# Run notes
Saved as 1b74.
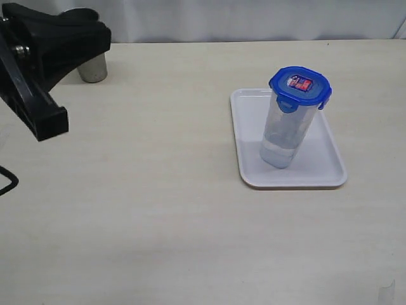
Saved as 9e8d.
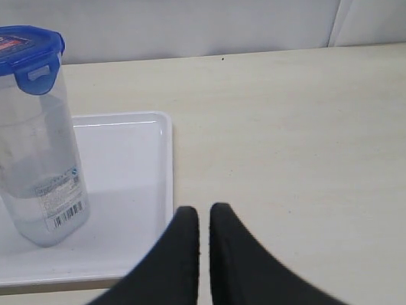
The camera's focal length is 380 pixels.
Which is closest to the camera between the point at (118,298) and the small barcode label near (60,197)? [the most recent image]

The nearer one is the point at (118,298).

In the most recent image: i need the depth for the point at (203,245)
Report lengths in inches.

It's about 13.8 inches away.

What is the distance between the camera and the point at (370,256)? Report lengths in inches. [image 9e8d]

Close to 13.4 inches.

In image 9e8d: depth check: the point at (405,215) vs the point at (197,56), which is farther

The point at (197,56) is the more distant one.

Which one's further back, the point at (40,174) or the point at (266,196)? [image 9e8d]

The point at (266,196).

